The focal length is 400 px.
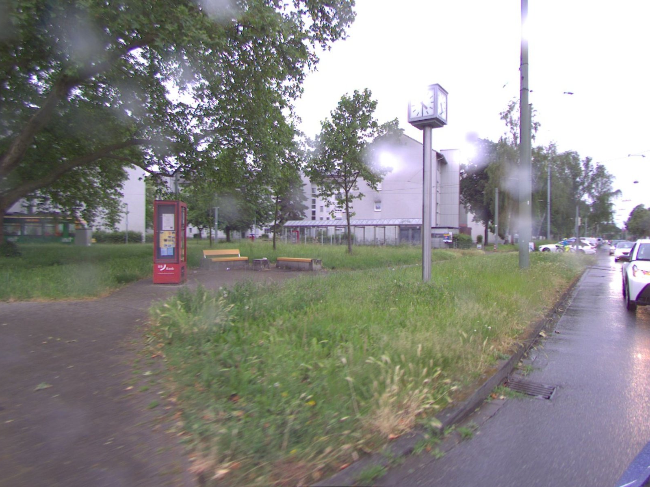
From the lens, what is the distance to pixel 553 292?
9487 mm

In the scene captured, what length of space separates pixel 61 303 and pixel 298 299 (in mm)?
4673

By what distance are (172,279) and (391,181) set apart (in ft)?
141

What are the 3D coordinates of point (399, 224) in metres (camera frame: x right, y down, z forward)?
(8.34, -2.09, 44.79)

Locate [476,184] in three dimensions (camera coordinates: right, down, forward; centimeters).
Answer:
(2133, -808, 5588)

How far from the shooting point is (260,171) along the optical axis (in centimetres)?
1747

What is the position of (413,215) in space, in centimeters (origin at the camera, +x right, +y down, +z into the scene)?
(1117, -339, 5011)

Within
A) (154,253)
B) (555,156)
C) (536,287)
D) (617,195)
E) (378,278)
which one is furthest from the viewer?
(617,195)

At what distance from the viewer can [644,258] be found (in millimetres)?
8451

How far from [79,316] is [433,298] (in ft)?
20.5

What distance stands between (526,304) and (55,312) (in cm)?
854

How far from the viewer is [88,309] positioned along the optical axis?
24.8 ft

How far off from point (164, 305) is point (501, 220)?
46900 mm

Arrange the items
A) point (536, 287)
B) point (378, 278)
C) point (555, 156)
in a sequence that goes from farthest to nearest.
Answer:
point (555, 156)
point (378, 278)
point (536, 287)

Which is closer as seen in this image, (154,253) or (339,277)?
(339,277)

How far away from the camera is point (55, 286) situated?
8.94 meters

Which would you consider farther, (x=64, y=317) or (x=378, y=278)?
(x=378, y=278)

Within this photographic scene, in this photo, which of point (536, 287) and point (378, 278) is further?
point (378, 278)

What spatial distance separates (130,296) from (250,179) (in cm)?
1123

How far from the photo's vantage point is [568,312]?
26.4ft

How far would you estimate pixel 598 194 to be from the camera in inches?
2655

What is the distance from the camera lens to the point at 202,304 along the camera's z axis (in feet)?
20.5

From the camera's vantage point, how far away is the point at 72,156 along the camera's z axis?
16.8 meters
